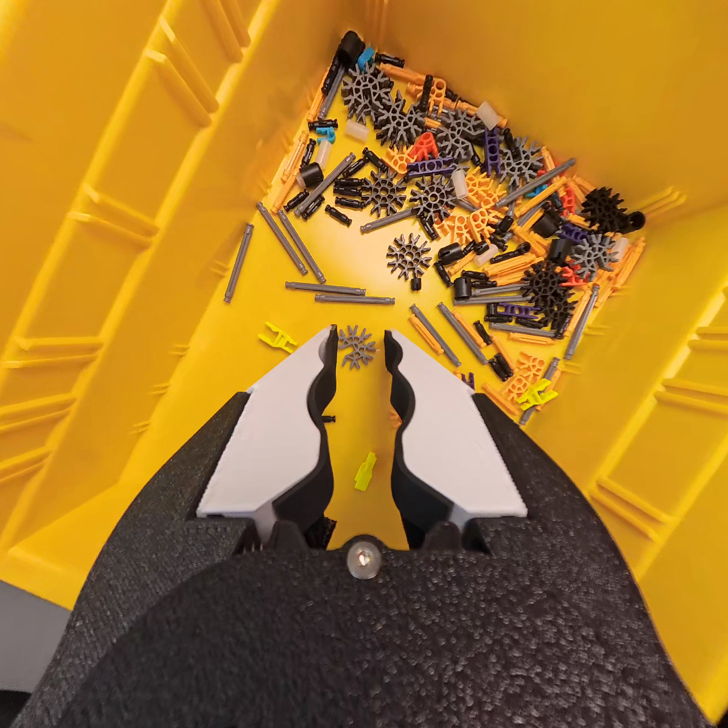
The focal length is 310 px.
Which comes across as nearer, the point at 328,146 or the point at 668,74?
the point at 668,74

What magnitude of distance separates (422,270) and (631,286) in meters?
0.105

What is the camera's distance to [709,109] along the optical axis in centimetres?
10.6

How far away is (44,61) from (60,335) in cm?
7.0

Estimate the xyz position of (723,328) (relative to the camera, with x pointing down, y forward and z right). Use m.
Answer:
(-0.013, 0.111, 0.130)

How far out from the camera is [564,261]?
15.7cm

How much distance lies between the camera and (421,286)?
0.160 m

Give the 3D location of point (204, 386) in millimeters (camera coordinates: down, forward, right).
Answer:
(12, 164, -86)

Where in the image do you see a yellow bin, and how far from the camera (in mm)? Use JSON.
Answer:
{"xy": [118, 275], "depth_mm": 106}

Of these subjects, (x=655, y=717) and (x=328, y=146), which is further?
(x=328, y=146)

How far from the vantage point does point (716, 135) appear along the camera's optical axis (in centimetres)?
11.2

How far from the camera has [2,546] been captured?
0.384 ft

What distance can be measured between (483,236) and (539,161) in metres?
0.044

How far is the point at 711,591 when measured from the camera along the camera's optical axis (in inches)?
3.35

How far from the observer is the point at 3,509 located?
11.0cm

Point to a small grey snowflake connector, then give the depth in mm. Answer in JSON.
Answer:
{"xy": [356, 346], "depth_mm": 162}

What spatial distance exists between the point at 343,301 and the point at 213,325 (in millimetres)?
69

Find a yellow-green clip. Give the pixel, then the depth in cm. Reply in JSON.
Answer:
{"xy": [365, 471], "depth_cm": 16.3}

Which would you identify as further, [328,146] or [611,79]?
[328,146]

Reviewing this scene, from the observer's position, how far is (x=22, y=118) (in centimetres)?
6.5
